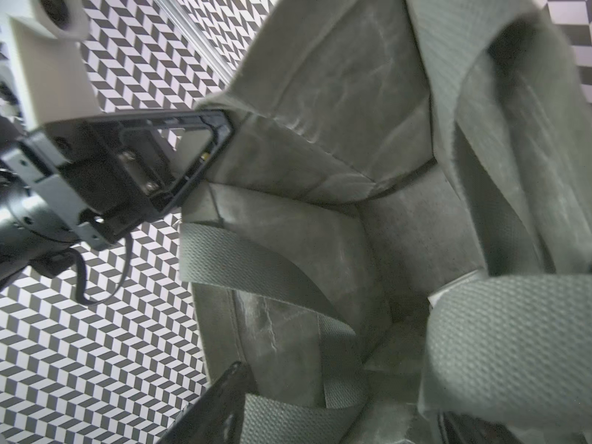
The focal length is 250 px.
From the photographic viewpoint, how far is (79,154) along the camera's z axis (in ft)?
0.502

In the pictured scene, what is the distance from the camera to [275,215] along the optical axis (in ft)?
0.716

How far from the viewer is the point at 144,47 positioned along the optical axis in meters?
0.637

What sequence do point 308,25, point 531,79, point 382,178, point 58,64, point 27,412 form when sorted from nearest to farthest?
1. point 531,79
2. point 308,25
3. point 58,64
4. point 382,178
5. point 27,412

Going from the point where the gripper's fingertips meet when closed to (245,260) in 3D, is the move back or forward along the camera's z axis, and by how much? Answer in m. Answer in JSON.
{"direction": "forward", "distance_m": 0.091}

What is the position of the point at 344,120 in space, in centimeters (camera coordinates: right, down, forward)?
(3.5, -6.5, 17.2)

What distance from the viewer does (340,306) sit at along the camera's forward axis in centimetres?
24.9

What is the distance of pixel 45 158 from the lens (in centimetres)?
14.7

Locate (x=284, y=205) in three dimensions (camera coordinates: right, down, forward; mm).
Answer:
(-9, -14, 228)

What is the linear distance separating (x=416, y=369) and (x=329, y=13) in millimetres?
257

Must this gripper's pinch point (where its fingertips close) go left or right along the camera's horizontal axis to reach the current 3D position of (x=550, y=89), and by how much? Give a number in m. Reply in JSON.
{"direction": "right", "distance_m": 0.064}

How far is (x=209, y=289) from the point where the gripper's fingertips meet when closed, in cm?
12.2

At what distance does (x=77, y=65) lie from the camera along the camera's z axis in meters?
0.184

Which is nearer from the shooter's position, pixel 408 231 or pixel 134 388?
pixel 408 231

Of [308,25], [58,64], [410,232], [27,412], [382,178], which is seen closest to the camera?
[308,25]

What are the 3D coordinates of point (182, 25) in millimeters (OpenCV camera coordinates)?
(-274, -447, 642)

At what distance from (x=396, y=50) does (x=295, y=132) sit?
73 millimetres

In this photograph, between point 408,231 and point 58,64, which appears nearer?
point 58,64

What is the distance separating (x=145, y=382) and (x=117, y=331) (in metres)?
0.143

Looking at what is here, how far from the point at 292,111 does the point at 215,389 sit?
0.134 m

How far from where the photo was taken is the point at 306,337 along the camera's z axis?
0.706 feet

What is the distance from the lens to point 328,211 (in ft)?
0.877

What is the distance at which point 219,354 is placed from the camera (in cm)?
18.8

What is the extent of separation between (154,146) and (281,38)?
113mm

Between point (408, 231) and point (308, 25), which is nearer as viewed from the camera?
point (308, 25)

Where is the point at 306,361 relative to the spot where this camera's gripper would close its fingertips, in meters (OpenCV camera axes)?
(0.002, 0.059, 0.117)

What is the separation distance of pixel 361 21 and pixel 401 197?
22.3 cm
